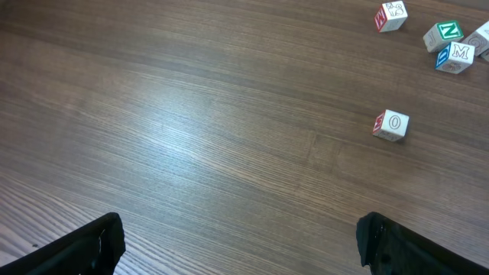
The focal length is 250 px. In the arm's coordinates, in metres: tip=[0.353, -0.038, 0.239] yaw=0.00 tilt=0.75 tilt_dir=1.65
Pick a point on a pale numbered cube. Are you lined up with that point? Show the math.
Pale numbered cube: at (455, 56)
Going straight down, the gripper lands at: (258, 217)
Error right in the image ≈ 0.287 m
Error up in the image ≈ 0.222 m
Image right, in the arm's axes = (cos(yaw), sin(yaw)) = (cos(0.00), sin(0.00)) = (1.000, 0.000)
Image up, in the arm's axes = (-sin(yaw), cos(yaw)) = (0.000, 1.000)
Move = error right × image right + error up × image up = 0.287 × (1.000, 0.000) + 0.222 × (0.000, 1.000) = (0.287, 0.222) m
Target = tip + move = (0.353, -0.038) + (0.287, 0.222) = (0.640, 0.184) m
Length of the move = √(0.287² + 0.222²) = 0.363 m
Lined up (within 0.02 m)? 0.363 ≥ 0.02, so no
